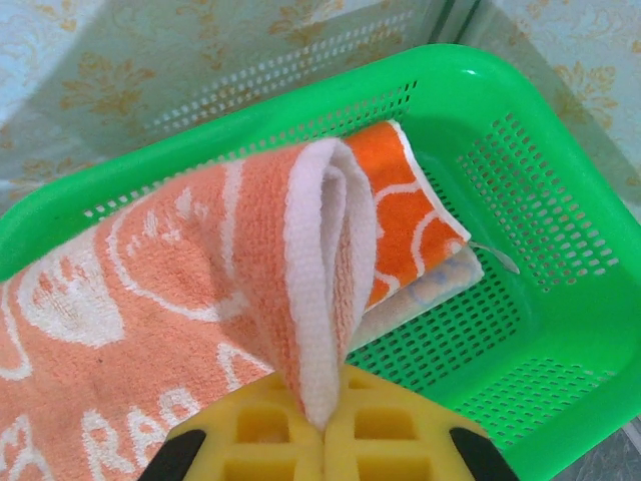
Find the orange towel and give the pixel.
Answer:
(190,271)

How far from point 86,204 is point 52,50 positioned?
0.275 feet

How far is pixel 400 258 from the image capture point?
11.21 inches

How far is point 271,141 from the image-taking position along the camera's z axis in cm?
26.6

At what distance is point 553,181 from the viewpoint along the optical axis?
27.4cm

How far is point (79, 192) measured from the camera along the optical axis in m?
0.224

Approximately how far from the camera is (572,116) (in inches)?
11.81

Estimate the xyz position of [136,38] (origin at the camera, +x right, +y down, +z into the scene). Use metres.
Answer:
(-0.109, -0.116, 0.226)

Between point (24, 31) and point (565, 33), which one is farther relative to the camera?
point (565, 33)

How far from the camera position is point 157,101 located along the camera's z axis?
276 mm

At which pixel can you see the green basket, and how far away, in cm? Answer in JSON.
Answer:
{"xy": [521, 331], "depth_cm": 31.9}

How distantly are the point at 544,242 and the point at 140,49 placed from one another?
309 mm

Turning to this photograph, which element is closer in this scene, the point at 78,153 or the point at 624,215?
the point at 624,215

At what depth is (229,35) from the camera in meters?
0.258

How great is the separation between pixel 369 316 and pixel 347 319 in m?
0.209

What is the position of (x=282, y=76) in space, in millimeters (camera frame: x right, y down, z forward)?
(-34, -132, 320)

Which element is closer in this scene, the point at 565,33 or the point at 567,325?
the point at 565,33

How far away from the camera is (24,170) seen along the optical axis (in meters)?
0.268

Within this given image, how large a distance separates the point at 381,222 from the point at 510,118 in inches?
4.79
